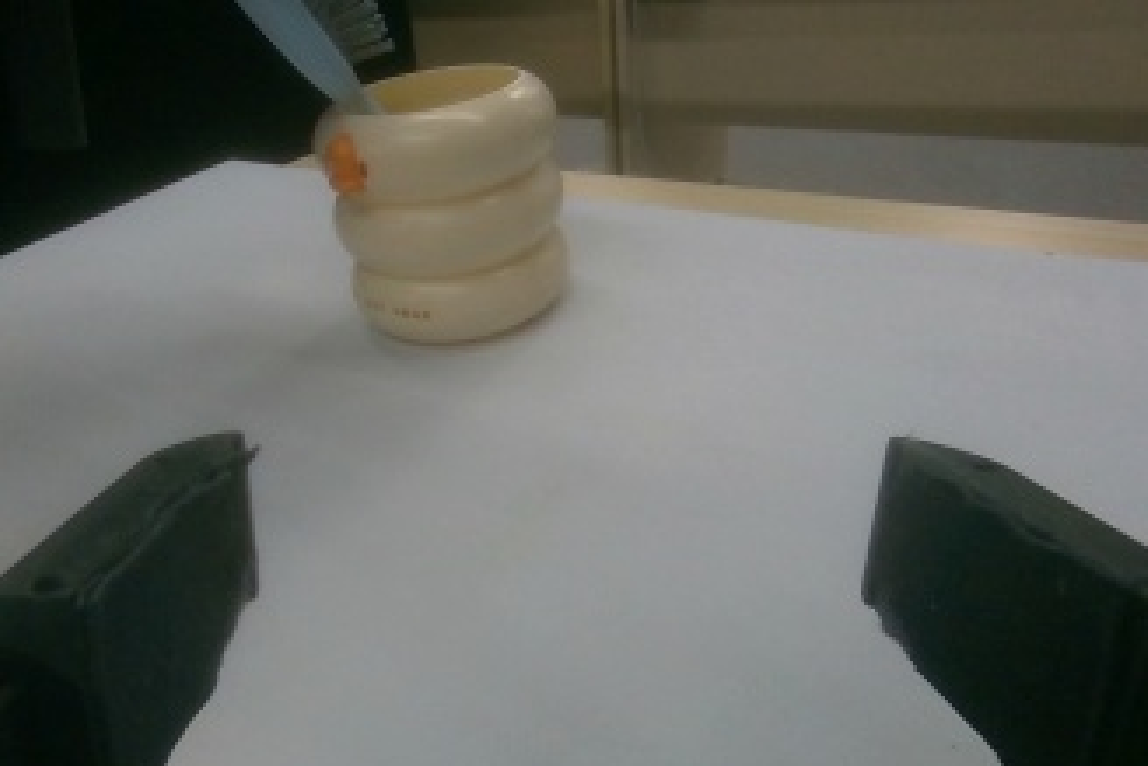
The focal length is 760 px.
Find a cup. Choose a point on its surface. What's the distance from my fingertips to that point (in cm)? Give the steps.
Where the fingertips would meet: pixel (549, 463), depth ~ 11.2 cm
Cup: pixel (442, 166), depth ~ 28.9 cm
Forward = object depth - fingertip depth = 28.9 - 11.2 = 17.7 cm
Right of the fingertips ~ -2.6 cm
Down from the fingertips ~ -10.3 cm
Distance = sqrt(forward**2 + right**2 + down**2) = sqrt(17.7**2 + (-2.6)**2 + (-10.3)**2) = 20.6 cm
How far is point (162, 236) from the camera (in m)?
0.50
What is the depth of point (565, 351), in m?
0.33
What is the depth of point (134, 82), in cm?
67.0
